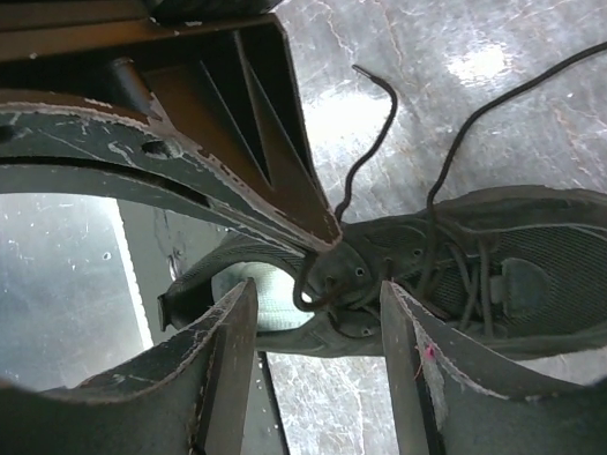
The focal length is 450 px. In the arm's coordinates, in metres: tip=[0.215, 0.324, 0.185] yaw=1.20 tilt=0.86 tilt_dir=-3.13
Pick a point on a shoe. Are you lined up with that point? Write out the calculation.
Shoe: at (546, 271)
Going straight down, the gripper lands at: (383, 261)
Offset right in the picture ≈ 0.073 m
Offset up in the picture ≈ -0.004 m
Picture right, in the arm's axes = (cos(yaw), sin(yaw)) = (cos(1.20), sin(1.20)) = (0.362, 0.932)
Picture up, in the arm's axes = (-sin(yaw), cos(yaw)) = (-0.932, 0.362)
Move = offset right · picture right + offset up · picture up = 0.073 · (0.362, 0.932) + (-0.004) · (-0.932, 0.362) = (0.030, 0.067) m
New position = tip + move = (0.215, 0.324) + (0.030, 0.067) = (0.245, 0.391) m
Length of the move = √(0.030² + 0.067²) = 0.073 m
Lined up (within 0.02 m)? 0.073 ≥ 0.02, so no
